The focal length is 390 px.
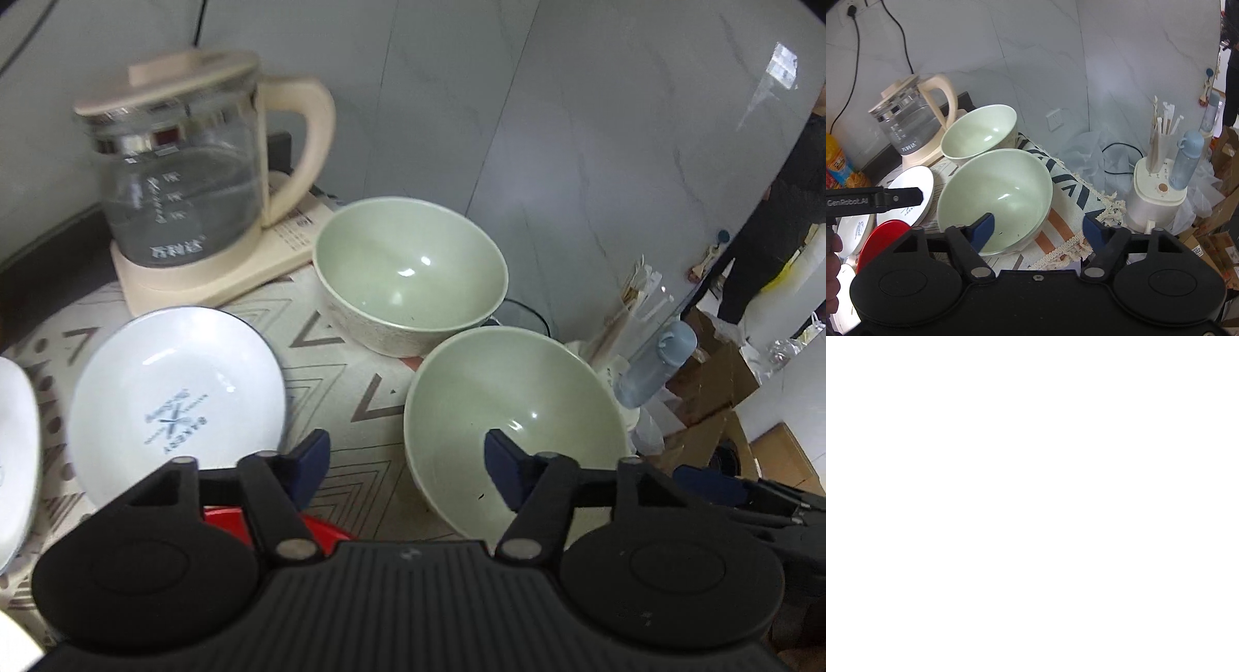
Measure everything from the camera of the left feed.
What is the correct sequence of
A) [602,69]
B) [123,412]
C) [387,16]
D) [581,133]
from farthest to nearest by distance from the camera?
[581,133] → [602,69] → [387,16] → [123,412]

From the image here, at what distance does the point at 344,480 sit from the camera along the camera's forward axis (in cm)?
24.3

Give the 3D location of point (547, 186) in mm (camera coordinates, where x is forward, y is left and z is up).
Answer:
(785, -317, 351)

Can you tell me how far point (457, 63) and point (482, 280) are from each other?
1.662 feet

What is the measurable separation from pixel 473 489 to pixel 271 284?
0.245 meters

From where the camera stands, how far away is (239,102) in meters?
0.212

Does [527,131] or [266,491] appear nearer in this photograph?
[266,491]

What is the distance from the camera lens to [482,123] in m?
0.739

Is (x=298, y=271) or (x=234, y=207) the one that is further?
(x=298, y=271)

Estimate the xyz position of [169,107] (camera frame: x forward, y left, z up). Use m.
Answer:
(0.171, 0.149, 0.146)

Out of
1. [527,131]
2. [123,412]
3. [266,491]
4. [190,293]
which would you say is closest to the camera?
[266,491]

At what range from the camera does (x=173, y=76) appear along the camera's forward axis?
0.178m

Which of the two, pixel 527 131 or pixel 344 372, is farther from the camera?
pixel 527 131

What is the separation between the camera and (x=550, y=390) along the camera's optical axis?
0.866 feet

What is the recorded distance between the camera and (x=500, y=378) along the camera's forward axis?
0.880ft

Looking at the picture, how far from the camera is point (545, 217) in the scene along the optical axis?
2.719ft

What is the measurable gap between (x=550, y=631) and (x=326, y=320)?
0.995ft

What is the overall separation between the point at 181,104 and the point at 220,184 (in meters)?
0.073

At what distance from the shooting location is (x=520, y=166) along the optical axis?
802 millimetres

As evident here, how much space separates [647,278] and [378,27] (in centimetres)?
56.4

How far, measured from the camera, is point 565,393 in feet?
0.846

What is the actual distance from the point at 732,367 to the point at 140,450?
1.160m

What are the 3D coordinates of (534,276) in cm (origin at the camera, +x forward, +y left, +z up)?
(93.6, -32.3, 16.8)
